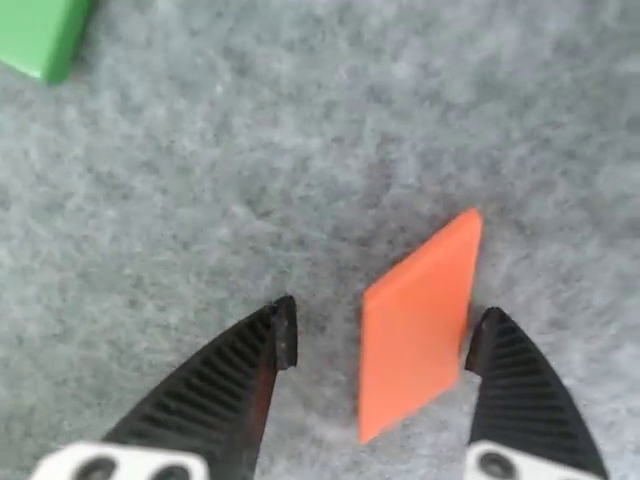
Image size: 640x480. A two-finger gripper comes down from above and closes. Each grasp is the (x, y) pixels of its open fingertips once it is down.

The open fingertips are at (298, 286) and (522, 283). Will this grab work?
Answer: Yes

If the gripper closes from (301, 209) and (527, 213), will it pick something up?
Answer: No

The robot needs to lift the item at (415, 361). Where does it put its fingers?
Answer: [[318, 337], [496, 329]]

